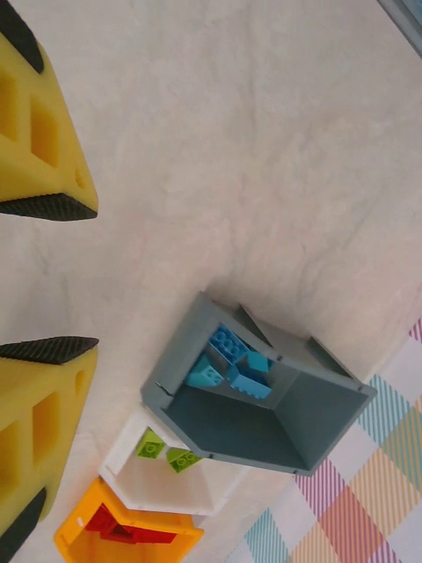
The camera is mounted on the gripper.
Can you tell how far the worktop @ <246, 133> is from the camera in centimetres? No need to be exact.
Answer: 38 centimeters
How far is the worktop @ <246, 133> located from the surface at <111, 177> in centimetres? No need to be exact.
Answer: 15 centimeters
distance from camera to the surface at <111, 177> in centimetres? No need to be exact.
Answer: 35 centimeters
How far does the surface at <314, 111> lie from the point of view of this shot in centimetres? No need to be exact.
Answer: 39 centimeters
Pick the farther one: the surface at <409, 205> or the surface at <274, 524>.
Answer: The surface at <274, 524>
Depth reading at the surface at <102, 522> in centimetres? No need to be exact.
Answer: 50 centimeters
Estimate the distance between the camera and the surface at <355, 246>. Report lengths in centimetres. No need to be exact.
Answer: 48 centimeters
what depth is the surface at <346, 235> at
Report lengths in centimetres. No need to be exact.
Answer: 47 centimeters
